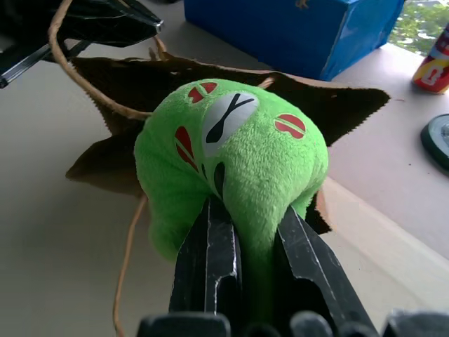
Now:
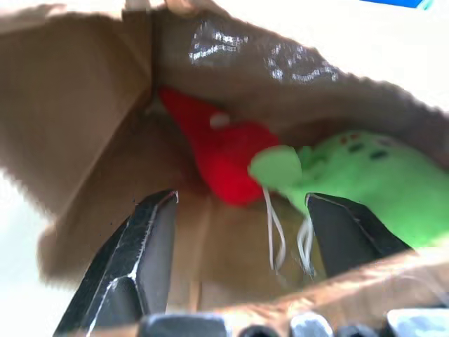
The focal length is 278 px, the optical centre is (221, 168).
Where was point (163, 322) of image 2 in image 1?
on the gripper
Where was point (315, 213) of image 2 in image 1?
on the gripper
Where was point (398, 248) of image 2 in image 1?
on the gripper
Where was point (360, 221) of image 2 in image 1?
on the gripper
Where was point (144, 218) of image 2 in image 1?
on the gripper
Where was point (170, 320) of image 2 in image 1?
on the gripper
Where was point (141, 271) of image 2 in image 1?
on the gripper
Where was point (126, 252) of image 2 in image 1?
on the gripper
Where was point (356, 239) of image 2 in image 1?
on the gripper
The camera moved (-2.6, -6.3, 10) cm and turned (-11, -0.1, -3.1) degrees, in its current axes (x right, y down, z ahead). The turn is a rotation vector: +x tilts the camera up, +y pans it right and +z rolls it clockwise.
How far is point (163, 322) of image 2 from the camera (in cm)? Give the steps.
Match in image 1: it moves with the camera, so can't triangulate
Estimated depth ≈ 4.8 cm
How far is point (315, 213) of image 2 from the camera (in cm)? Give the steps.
Match in image 1: it moves with the camera, so can't triangulate
Estimated depth ≈ 10.1 cm
